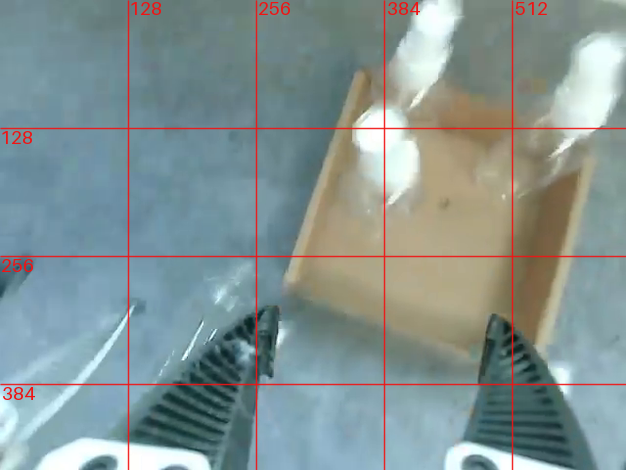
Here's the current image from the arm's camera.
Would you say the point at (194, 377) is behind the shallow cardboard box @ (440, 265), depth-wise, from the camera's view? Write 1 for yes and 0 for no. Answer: 0
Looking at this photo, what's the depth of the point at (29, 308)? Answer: 0.306 m
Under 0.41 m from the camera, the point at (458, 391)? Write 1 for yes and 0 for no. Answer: 1
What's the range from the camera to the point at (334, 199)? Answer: 0.305 m
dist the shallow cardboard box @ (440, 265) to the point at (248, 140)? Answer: 0.161 m
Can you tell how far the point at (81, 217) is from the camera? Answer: 0.315 m
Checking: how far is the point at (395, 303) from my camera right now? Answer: 0.293 m
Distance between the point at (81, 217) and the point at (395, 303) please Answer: 0.229 m
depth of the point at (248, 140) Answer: 0.319 m
